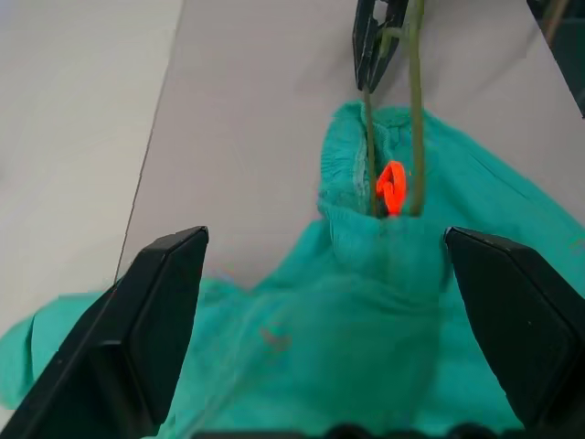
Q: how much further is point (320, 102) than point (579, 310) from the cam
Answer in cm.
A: It's 25.4 cm farther away.
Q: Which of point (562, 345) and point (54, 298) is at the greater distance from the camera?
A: I think point (54, 298).
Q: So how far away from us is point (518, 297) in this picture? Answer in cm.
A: The camera is 7.3 cm from point (518, 297).
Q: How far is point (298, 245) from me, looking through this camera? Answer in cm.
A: 24.6 cm from the camera.
